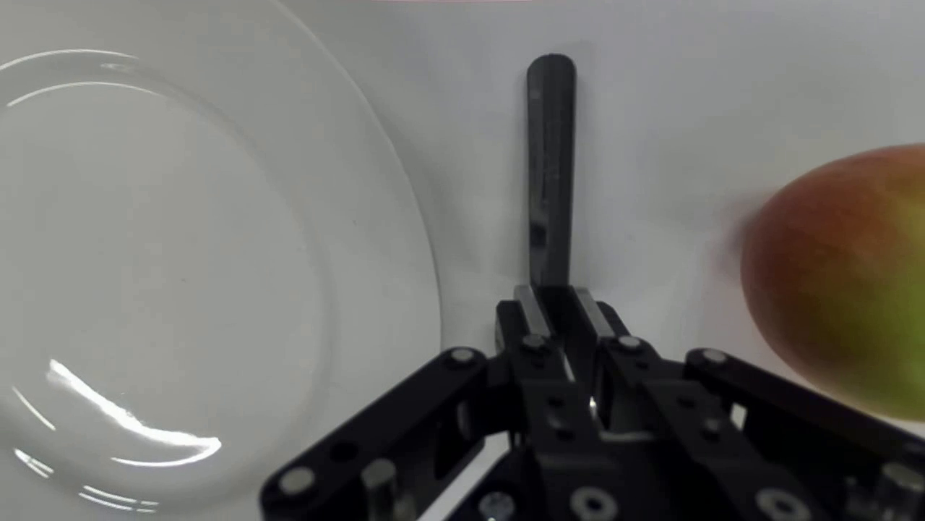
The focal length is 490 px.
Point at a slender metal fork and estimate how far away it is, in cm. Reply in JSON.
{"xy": [552, 166], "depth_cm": 15.9}
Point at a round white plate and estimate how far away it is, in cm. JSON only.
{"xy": [376, 217], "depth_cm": 17.2}
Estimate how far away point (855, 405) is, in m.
0.123
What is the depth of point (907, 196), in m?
0.107
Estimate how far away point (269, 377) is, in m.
0.195
